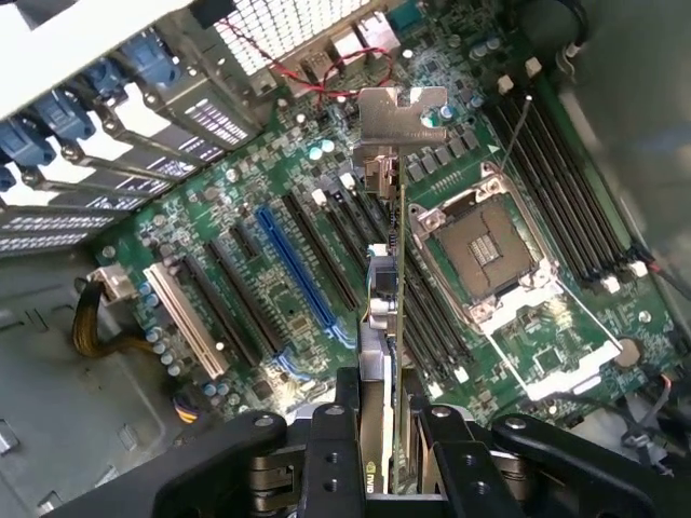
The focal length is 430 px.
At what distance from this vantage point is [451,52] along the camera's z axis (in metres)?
0.274

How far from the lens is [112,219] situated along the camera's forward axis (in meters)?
0.276

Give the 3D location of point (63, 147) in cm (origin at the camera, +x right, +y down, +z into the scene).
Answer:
(-11.6, -4.8, 17.3)

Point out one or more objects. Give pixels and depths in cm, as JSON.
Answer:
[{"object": "case wall", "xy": [292, 22], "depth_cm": 20.7}, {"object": "gpu", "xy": [385, 313], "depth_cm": 15.1}]

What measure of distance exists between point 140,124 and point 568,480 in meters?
0.195

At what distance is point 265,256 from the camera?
0.946 feet

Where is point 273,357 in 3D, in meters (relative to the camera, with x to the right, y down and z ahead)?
(-0.048, 0.063, 0.286)

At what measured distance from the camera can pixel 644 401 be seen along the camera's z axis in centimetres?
29.8

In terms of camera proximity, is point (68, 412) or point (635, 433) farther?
point (635, 433)

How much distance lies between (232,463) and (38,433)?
0.157 meters

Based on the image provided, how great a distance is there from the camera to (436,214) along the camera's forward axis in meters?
0.280

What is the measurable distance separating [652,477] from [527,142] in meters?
0.238

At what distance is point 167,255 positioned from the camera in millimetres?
288

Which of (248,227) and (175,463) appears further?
(248,227)

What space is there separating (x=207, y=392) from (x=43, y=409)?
0.340 feet

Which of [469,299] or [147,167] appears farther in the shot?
[469,299]

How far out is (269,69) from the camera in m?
0.243

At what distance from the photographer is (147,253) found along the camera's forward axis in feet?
0.948
